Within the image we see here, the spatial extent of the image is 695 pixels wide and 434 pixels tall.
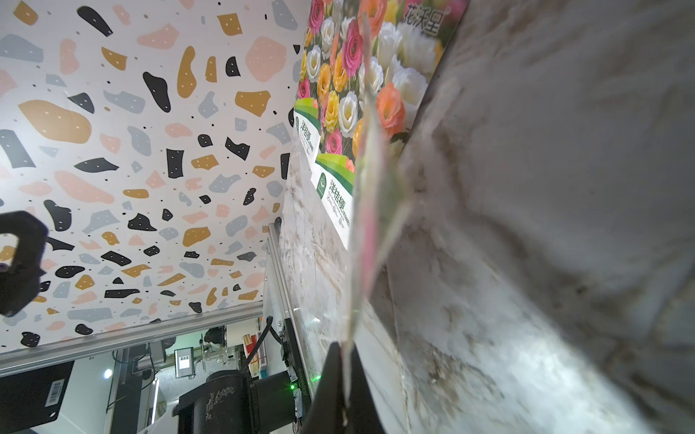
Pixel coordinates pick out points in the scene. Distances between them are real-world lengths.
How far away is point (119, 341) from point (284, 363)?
1.530 feet

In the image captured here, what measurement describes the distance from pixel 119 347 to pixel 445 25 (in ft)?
2.722

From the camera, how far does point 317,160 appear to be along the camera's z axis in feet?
0.858

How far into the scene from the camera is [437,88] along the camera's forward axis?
0.407 feet

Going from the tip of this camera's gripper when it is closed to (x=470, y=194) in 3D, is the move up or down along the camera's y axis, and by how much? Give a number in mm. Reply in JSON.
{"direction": "up", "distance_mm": 59}

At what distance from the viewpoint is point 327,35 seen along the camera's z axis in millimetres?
233

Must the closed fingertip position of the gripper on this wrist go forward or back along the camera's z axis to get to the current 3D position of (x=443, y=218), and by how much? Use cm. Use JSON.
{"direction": "forward", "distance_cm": 2.8}

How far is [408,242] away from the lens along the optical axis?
0.484ft

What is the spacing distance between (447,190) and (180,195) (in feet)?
1.583

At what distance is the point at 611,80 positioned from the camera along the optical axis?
0.227ft

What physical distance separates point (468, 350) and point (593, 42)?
0.381 ft

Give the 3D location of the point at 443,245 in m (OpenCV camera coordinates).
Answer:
(0.051, 0.014, 0.124)

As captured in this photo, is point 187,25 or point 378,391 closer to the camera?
point 378,391

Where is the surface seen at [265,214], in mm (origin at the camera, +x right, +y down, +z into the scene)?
(-172, -2, 544)

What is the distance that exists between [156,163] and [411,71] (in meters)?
0.440

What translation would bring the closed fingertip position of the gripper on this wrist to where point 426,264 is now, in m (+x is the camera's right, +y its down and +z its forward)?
(0.046, -0.025, 0.040)

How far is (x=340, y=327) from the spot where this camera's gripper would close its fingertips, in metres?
0.154

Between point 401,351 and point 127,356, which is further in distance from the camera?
point 127,356

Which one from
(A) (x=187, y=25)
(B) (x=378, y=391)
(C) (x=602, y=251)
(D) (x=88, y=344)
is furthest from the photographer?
(D) (x=88, y=344)

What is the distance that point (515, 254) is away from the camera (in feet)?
0.309

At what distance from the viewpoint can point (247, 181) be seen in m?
0.481

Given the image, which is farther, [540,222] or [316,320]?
[316,320]

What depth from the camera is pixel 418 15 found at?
0.129 metres

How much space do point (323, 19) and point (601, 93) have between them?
239 millimetres

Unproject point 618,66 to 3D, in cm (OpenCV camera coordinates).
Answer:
(7.7, -3.9, 6.8)

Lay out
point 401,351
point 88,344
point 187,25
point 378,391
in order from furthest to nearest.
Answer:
point 88,344
point 187,25
point 378,391
point 401,351

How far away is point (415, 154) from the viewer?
0.140 m
